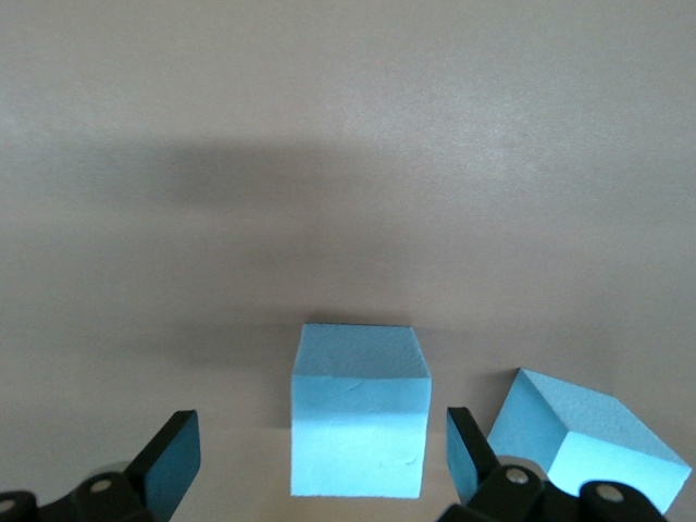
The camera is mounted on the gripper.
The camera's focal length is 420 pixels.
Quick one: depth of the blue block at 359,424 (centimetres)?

about 18.0 centimetres

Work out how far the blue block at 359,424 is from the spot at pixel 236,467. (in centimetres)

about 11.5 centimetres

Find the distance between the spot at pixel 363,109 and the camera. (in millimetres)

about 199 millimetres

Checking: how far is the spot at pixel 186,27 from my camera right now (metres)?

about 0.191 metres

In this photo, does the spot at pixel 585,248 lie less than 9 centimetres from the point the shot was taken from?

no

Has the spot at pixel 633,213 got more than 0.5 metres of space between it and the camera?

no

